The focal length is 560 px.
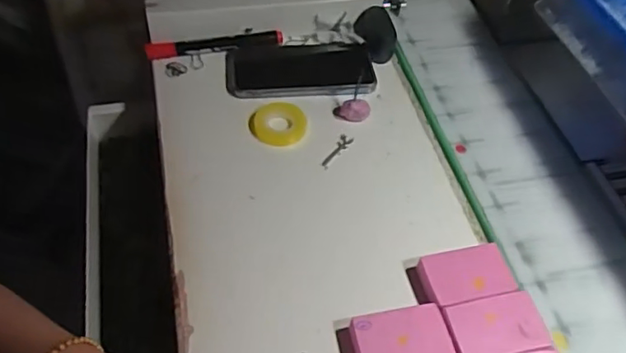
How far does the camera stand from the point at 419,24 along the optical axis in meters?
0.65

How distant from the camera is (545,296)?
44.0cm

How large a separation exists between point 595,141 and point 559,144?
60 mm

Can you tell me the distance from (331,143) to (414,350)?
214mm

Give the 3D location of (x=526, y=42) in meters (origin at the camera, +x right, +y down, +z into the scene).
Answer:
(0.258, -0.161, 0.679)

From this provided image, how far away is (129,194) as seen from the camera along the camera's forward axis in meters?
0.58

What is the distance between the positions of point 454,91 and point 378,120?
86 mm

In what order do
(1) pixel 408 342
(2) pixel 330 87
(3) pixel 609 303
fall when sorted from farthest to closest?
(2) pixel 330 87 > (3) pixel 609 303 > (1) pixel 408 342

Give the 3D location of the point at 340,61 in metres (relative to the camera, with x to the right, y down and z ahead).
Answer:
(0.030, -0.126, 0.619)

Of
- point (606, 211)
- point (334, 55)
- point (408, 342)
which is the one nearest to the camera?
point (408, 342)

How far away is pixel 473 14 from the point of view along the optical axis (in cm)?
68.4

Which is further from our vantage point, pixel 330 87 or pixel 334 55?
pixel 334 55

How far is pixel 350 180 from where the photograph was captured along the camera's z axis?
50.8 centimetres

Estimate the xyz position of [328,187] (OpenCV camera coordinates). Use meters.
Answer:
(0.014, 0.010, 0.502)

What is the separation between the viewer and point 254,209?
1.589 ft

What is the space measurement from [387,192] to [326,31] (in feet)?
0.71

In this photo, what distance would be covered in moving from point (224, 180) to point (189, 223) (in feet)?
0.17

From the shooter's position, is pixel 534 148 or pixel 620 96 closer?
pixel 620 96

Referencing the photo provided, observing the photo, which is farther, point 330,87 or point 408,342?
point 330,87

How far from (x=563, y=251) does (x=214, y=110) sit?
344 mm

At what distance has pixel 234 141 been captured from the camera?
0.53 m

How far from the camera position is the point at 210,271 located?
44.4 cm

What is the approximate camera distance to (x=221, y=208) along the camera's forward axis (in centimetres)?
48.0
